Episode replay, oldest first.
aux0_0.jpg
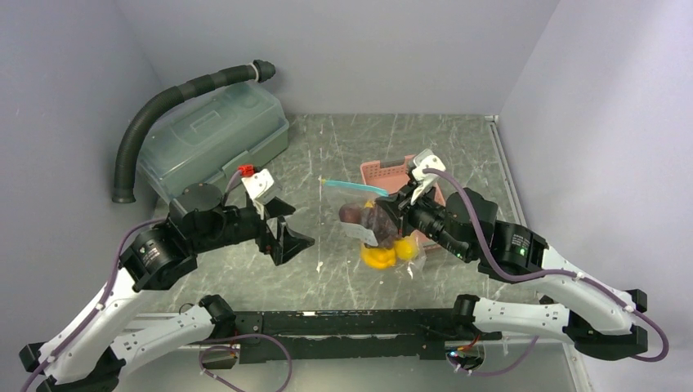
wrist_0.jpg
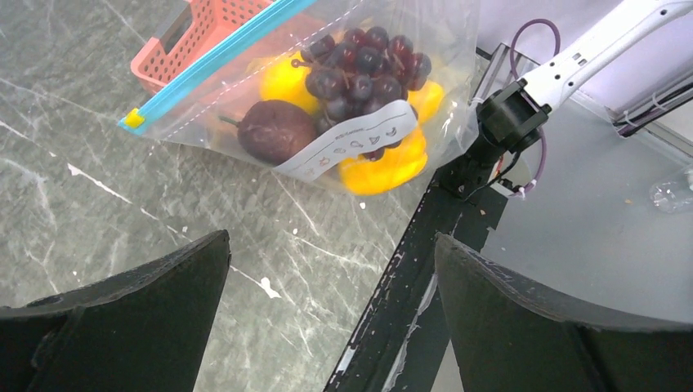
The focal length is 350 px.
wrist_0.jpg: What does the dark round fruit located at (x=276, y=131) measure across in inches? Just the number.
2.0
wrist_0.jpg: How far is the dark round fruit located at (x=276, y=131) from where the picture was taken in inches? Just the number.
11.0
